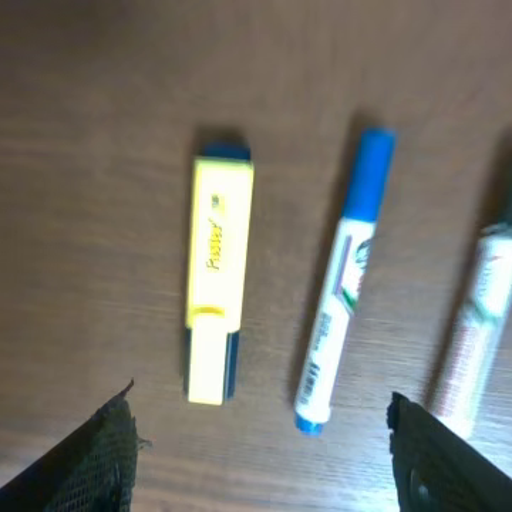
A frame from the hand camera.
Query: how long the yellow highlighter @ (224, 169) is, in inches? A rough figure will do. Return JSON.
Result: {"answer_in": 5}
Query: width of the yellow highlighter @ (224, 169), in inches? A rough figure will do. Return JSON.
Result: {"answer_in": 1}
